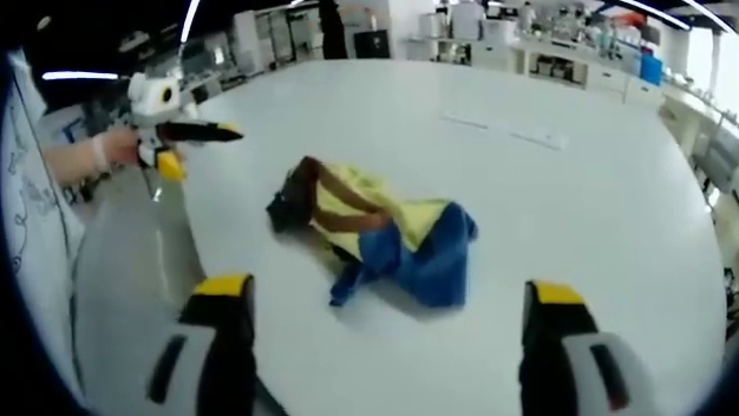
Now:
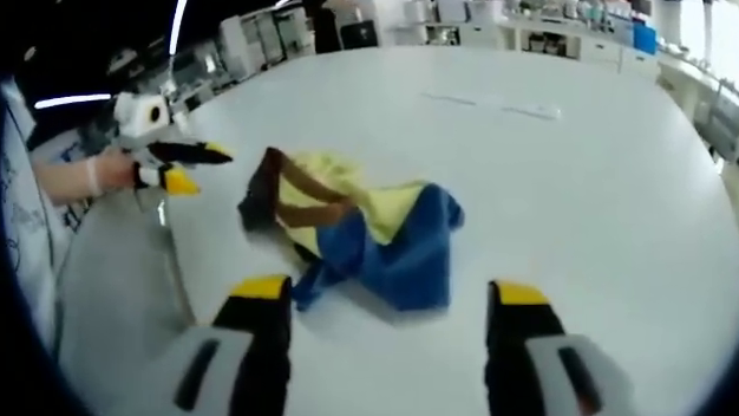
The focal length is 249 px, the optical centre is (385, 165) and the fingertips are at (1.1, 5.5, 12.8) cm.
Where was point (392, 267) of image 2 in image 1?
[421, 271]
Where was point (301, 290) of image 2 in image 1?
[341, 288]
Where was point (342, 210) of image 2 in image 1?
[381, 220]
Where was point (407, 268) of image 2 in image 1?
[435, 273]
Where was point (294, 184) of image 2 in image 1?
[333, 193]
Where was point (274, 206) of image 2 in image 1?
[311, 211]
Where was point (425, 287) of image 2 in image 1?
[449, 289]
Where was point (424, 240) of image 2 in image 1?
[447, 249]
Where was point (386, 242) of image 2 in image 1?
[414, 250]
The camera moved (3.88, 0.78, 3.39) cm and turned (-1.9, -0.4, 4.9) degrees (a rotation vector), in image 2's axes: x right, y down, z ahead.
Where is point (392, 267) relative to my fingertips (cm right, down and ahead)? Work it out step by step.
In image 1: (421, 271)
Lens distortion: too large to triangulate
Depth: about 17.8 cm
Right of the camera: about 0.5 cm
Down from the camera: about 7.7 cm
Offset = (right, down, depth) - fingertips = (0.5, 7.7, 17.8) - (1.1, 5.5, 12.8) = (-0.6, 2.2, 5.0) cm
Between the fingers? no
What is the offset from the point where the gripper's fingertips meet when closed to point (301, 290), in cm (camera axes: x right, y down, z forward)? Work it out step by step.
In image 1: (341, 288)
Lens distortion: too large to triangulate
Depth: about 17.9 cm
Right of the camera: about -7.0 cm
Down from the camera: about 10.3 cm
Offset = (right, down, depth) - fingertips = (-7.0, 10.3, 17.9) - (1.1, 5.5, 12.8) = (-8.1, 4.8, 5.1) cm
Between the fingers? no
